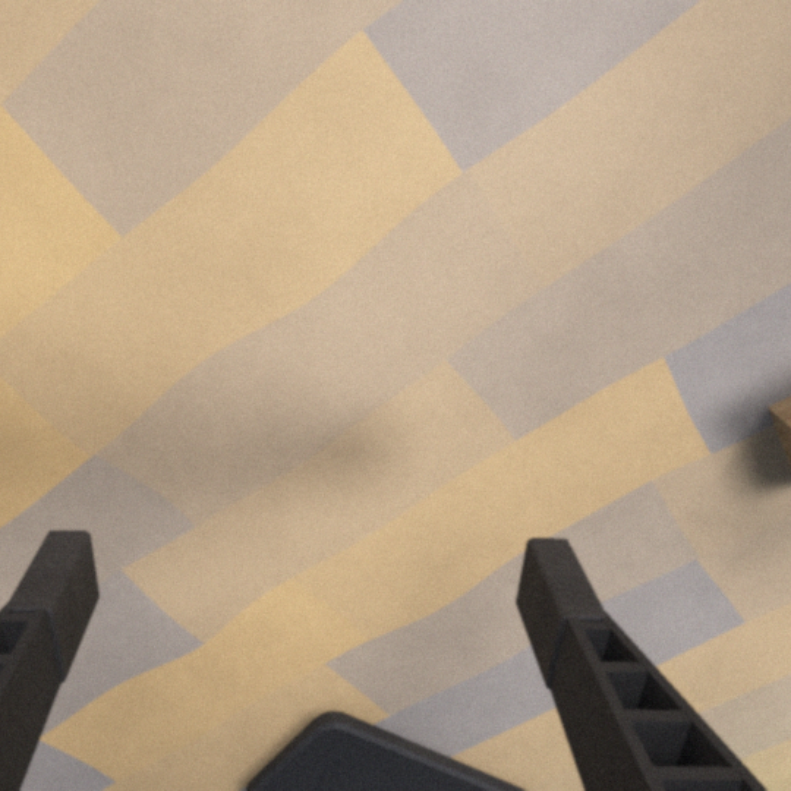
Q1. Pixel <690, 229>: how far in front of the fingers, along the direction the hand points?
[A] 57 mm
[B] 34 mm
A1. A

Q2. Pixel <201, 76>: how far in front of the fingers, along the direction the hand points?
[A] 52 mm
[B] 80 mm
A2. A

Q3. Which horizontal and vertical shift centers the end effector on pixel <690, 229>?
[A] 102 mm to the right, 67 mm up
[B] 102 mm to the left, 67 mm down
[C] 102 mm to the left, 67 mm up
[D] 102 mm to the right, 67 mm down
A3. A

Q4. Which way should you move, and how far in each direction, so you point directly at pixel <201, 76>?
[A] 25 mm to the left, 105 mm up
[B] 25 mm to the right, 105 mm down
[C] 25 mm to the right, 105 mm up
[D] 25 mm to the left, 105 mm down
A4. A

